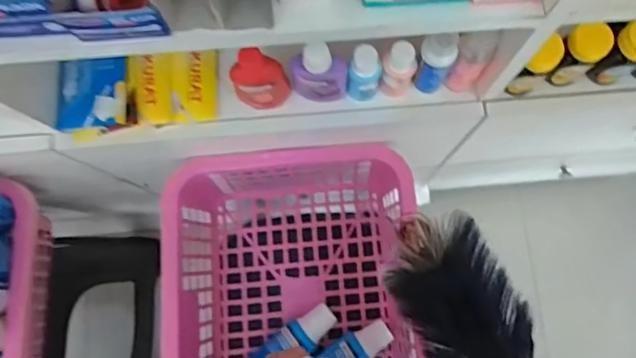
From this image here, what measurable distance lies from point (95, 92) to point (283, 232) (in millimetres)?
335

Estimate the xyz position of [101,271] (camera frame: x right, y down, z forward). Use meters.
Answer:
(-0.361, 0.150, 0.973)

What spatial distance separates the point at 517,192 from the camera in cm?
130.5

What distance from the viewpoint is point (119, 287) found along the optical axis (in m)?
1.28

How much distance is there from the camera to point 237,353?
0.81 metres

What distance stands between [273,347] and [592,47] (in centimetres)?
55.2

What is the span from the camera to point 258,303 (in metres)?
0.81

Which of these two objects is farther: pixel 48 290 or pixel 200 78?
pixel 48 290

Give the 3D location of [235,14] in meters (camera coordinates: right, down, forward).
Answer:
(-0.062, -0.127, 0.414)

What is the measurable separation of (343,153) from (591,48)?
1.024 ft

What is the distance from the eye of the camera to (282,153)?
2.299ft

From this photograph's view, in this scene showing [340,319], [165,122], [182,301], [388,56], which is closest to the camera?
[388,56]

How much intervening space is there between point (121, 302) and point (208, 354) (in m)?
0.56

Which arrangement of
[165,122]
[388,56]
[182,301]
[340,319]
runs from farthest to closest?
[340,319] → [182,301] → [165,122] → [388,56]

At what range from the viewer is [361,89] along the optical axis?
23.11 inches

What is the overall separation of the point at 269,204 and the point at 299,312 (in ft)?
0.52

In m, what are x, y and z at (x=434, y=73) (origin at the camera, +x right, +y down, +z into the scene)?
(0.122, -0.110, 0.552)

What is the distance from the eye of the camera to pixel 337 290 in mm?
805

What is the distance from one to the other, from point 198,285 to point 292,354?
22.1 centimetres

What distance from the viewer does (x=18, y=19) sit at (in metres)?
0.38

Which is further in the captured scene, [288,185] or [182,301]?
[288,185]

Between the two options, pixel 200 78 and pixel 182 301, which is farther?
pixel 182 301

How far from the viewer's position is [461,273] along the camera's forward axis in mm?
507
